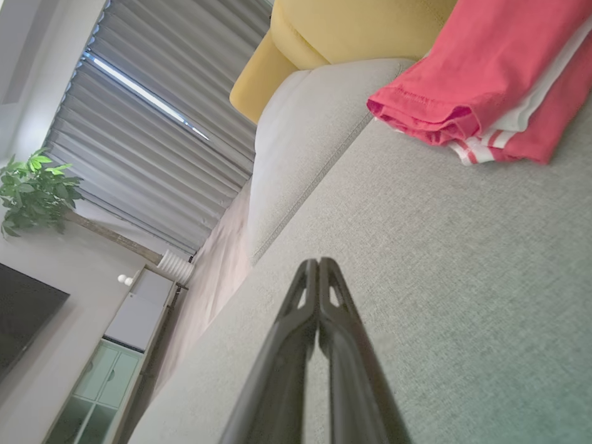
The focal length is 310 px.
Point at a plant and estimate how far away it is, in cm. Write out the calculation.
Pixel: (33, 190)
Opposite edges: (11, 235), (52, 165)
Apparent size = sqrt((52 - 11)^2 + (235 - 165)^2) = 81 px
Real size ≈ 74.8 cm
Depth = focal length * real size / apparent size = 310 * 74.8 / 81 = 286.3 cm
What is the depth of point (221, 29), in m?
3.017
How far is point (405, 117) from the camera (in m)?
0.232
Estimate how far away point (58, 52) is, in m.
2.892
